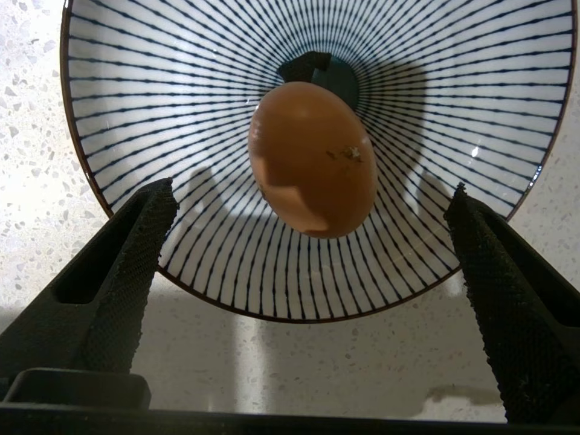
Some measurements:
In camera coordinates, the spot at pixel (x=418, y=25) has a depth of 6 in.
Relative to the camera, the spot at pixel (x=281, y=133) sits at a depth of 5 in.
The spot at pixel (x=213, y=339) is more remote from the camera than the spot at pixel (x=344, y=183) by 3 in.
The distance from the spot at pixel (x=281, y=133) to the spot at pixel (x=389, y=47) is 3 in.
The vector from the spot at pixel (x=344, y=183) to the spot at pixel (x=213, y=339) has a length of 5 in.
